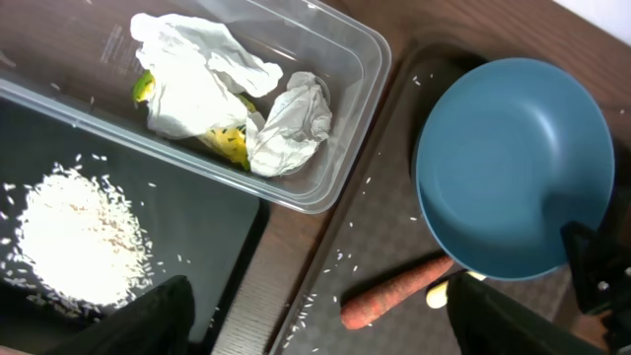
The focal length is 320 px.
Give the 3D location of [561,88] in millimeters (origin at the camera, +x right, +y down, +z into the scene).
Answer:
(231, -85, 301)

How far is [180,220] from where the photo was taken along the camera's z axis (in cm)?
29.1

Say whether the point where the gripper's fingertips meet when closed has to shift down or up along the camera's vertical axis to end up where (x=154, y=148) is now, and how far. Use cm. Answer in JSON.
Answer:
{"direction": "up", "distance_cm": 5.3}

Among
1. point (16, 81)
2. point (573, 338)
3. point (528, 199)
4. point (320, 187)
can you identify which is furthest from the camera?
point (528, 199)

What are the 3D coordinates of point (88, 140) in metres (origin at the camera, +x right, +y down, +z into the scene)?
(-0.200, -0.032, 0.277)

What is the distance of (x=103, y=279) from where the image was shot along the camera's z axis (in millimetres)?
283

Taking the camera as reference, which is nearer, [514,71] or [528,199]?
[514,71]

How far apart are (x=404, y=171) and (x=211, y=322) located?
23.7 cm

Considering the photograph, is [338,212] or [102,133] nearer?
[102,133]

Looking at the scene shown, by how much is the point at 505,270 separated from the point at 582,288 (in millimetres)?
56

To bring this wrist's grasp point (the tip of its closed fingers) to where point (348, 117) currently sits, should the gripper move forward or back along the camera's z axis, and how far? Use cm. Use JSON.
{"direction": "forward", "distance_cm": 15.7}

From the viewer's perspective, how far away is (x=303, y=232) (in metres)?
0.312

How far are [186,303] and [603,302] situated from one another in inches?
12.25

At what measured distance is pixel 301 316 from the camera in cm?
31.3

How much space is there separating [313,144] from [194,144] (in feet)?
0.354

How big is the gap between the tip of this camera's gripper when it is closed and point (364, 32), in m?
0.180

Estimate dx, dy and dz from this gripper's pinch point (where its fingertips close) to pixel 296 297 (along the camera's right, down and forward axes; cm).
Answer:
(-2.0, 8.3, 21.6)

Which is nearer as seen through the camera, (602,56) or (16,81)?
(16,81)

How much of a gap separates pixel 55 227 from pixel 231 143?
0.168 meters

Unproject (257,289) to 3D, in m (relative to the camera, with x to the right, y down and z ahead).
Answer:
(-0.058, 0.108, 0.308)

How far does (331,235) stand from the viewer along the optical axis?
1.029 feet

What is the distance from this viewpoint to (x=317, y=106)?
0.917 feet

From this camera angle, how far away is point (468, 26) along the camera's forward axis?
0.327 meters

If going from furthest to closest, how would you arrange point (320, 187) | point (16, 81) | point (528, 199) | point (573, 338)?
point (528, 199) > point (16, 81) > point (320, 187) > point (573, 338)

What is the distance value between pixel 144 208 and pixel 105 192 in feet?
0.114

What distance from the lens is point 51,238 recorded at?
0.275m

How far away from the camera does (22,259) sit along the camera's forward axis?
273 millimetres
